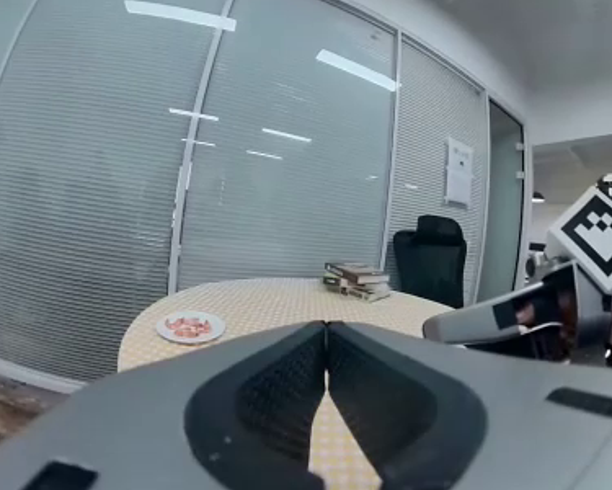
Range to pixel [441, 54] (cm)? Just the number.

138.8

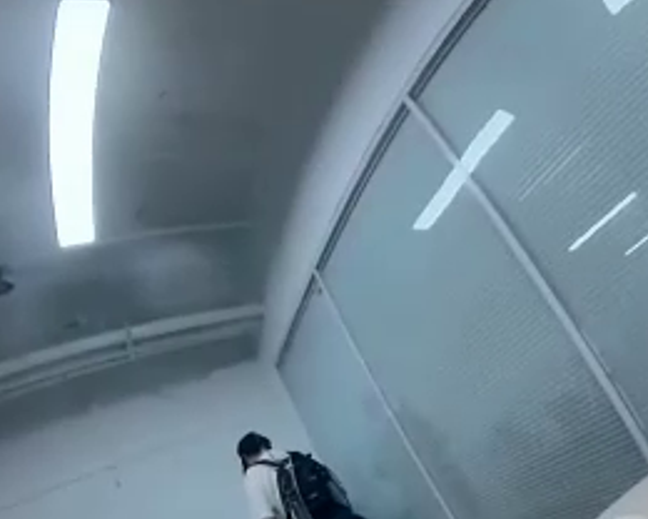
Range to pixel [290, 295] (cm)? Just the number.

270.4

